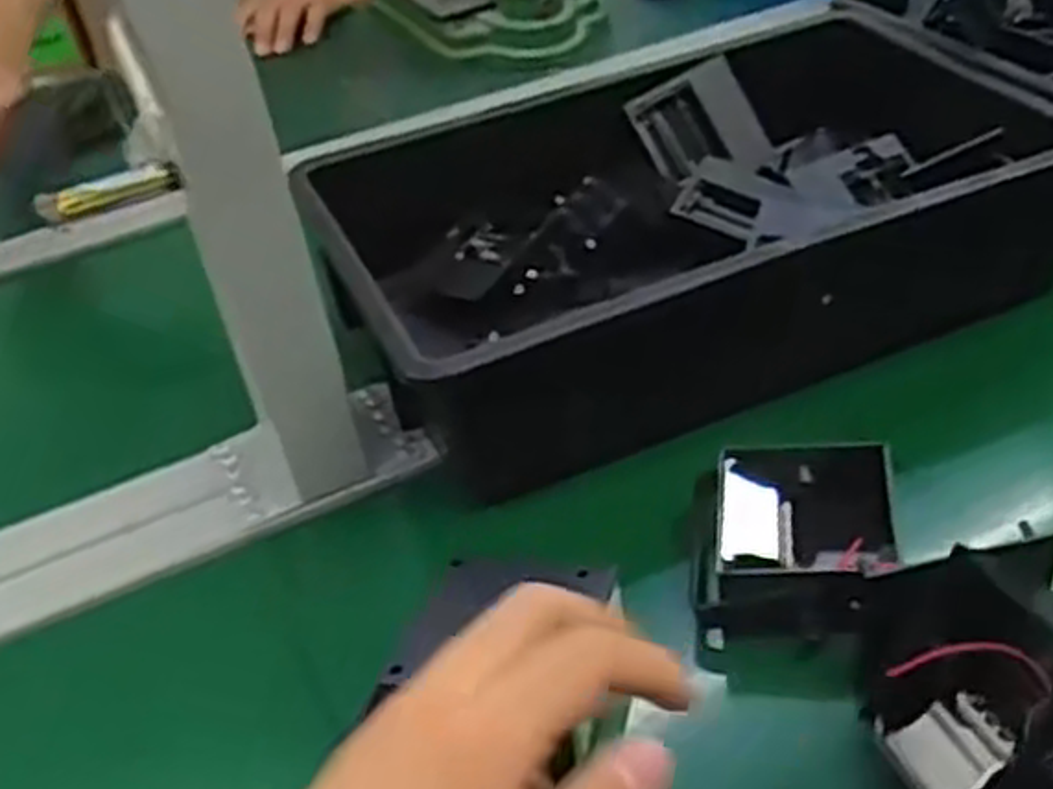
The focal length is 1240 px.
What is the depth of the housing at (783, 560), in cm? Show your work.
Edges: (800, 445), (801, 644)
Physical span ~ 9.2 cm
Apparent span = sqrt((801 - 800)**2 + (644 - 445)**2) = 199 px
Depth = focal length * physical span / apparent span = 1240 * 9.2 / 199 = 57.3 cm
